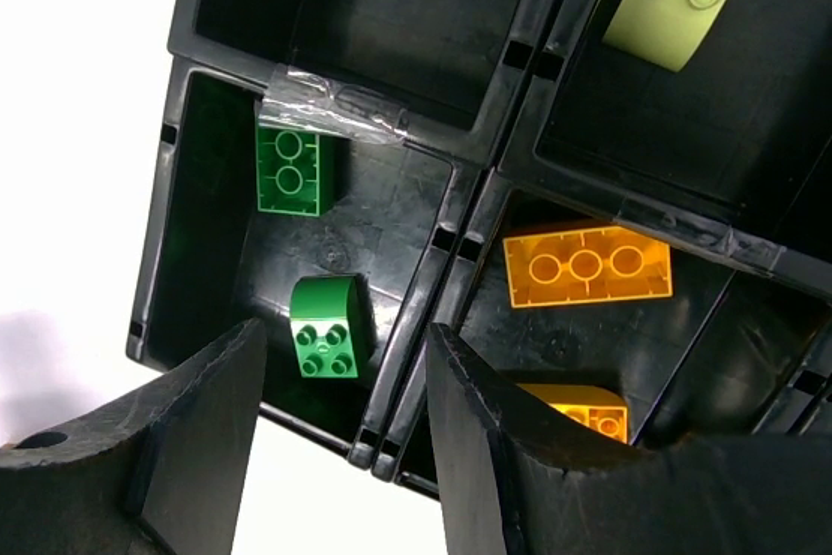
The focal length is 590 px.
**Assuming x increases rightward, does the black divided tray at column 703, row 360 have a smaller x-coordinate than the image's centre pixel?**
no

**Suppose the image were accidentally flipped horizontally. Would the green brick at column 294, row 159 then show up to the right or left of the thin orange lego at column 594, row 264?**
right

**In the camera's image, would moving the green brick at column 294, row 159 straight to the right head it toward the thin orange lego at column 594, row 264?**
yes

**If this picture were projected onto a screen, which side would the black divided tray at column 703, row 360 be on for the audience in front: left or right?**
right

